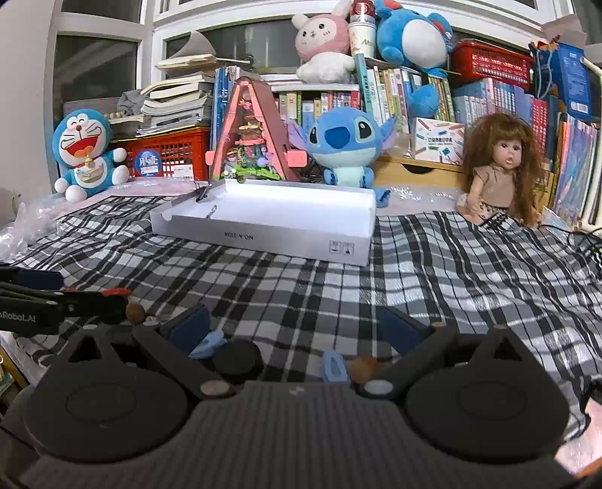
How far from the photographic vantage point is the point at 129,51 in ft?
2.227

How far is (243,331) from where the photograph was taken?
0.674 feet

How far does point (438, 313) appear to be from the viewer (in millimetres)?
213

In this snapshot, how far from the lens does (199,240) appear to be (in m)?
0.343

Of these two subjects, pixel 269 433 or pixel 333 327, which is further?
pixel 333 327

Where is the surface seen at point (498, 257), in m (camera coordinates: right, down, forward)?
(0.269, 0.024, 0.306)

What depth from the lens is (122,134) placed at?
637mm

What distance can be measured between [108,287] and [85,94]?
2.417 feet

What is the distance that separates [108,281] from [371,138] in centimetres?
46.5

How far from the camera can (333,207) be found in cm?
46.8

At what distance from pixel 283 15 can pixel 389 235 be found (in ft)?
2.493

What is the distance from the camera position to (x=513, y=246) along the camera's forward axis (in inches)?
13.10

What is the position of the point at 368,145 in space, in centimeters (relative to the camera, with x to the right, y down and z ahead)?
(12.6, -17.0, 47.4)

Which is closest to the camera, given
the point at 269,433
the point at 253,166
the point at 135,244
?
the point at 269,433

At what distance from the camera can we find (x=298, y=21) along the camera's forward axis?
62.7 cm

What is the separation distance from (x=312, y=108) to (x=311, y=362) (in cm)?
58.8

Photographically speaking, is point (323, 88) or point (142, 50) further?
point (142, 50)

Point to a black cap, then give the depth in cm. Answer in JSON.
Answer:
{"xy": [238, 359], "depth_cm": 16.7}
